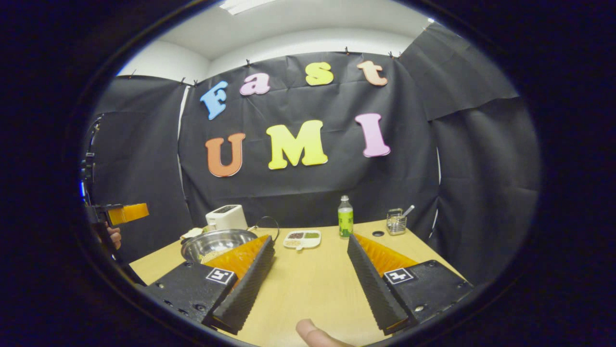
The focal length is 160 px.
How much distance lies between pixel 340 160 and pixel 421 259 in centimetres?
71.0

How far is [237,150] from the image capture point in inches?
36.05

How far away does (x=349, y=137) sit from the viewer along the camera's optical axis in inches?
34.06

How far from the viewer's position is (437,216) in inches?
28.87

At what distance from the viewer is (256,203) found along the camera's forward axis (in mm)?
927

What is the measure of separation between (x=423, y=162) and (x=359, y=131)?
465 mm

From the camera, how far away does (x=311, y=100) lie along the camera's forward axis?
897mm

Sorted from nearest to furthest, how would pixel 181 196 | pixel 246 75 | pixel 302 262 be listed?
pixel 302 262
pixel 181 196
pixel 246 75

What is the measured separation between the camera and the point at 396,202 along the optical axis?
0.828 meters

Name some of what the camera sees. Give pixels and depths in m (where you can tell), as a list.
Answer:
- pot (216,243)
- wooden table (313,279): 0.362 m

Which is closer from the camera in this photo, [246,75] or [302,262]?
[302,262]

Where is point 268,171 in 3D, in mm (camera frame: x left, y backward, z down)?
(253, -933, -46)

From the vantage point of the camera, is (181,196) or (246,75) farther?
(246,75)

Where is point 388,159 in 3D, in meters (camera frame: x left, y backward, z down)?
(-0.470, -0.823, -0.122)

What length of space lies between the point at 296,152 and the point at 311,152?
0.301ft

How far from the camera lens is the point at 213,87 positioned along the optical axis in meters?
0.886

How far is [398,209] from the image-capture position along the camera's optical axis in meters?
0.615

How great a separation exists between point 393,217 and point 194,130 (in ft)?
4.695
